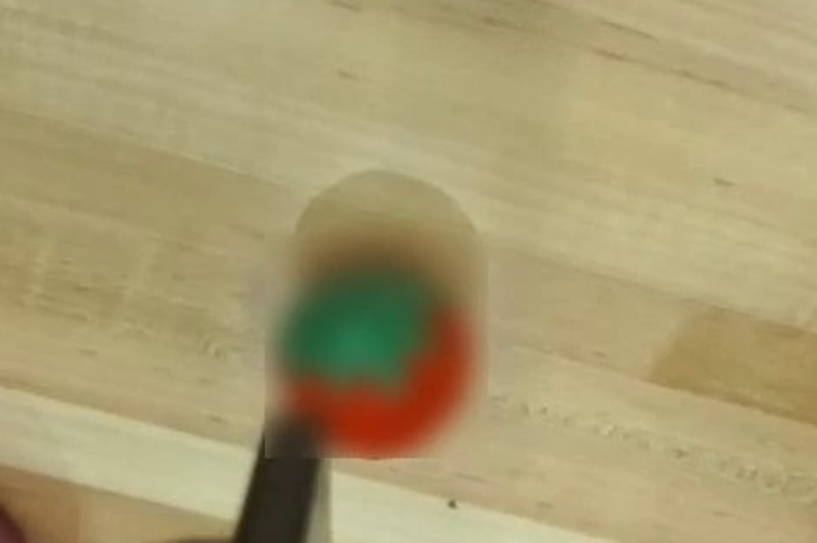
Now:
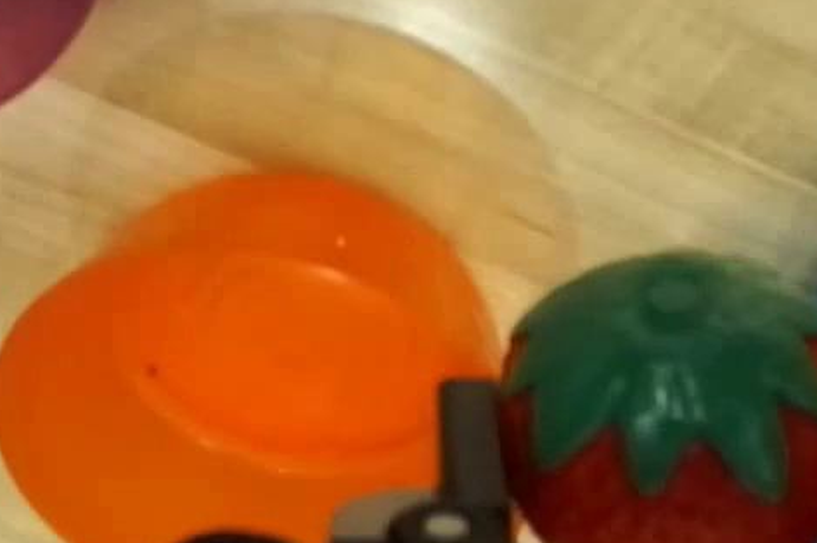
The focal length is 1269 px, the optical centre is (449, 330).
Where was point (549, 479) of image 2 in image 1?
moved
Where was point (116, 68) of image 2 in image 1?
out of view
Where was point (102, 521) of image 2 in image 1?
out of view
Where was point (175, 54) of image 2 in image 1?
out of view
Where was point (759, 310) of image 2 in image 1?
moved
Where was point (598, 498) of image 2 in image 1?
moved
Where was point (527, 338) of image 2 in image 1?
moved
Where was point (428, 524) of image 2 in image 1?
on the gripper
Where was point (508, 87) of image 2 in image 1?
out of view
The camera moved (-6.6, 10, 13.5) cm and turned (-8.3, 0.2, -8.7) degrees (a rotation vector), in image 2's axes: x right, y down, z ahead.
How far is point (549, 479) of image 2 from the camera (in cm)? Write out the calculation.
Match in image 1: it moved, so can't triangulate
Depth by eye ≈ 14.3 cm
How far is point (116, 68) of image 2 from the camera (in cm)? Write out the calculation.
Match in image 1: out of view, so can't triangulate
Depth by eye ≈ 27.6 cm
